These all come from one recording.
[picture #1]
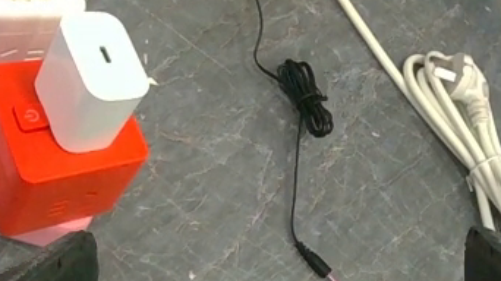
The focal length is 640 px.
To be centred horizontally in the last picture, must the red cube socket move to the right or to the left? right
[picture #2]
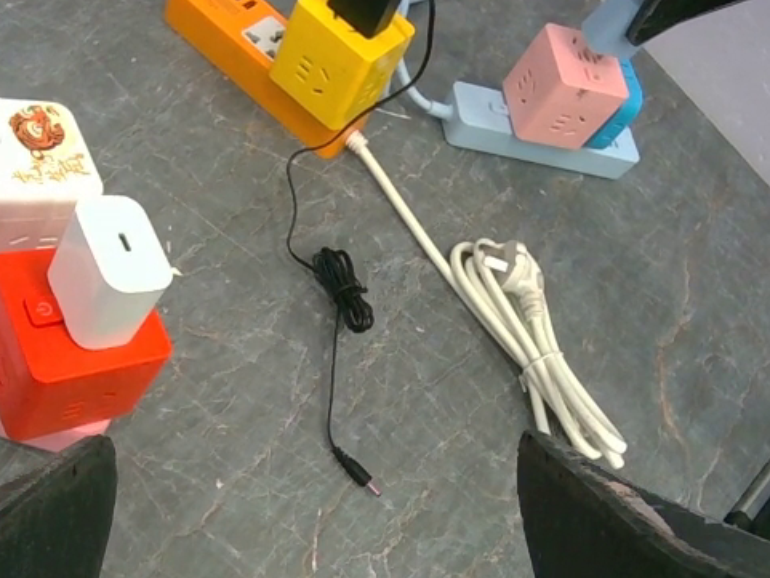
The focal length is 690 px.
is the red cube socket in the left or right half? left
